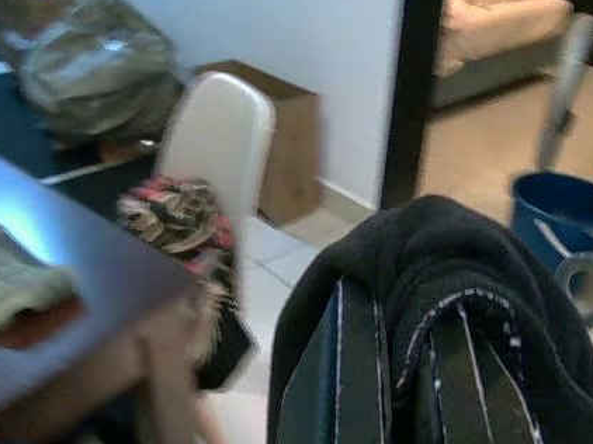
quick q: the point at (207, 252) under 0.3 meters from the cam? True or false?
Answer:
False.
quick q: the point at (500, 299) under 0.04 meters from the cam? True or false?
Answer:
False.
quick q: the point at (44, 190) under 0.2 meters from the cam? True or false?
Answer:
False.
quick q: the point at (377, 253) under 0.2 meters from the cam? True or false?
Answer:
True.
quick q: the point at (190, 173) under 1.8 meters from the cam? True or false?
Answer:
True.
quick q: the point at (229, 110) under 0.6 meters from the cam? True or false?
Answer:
False.
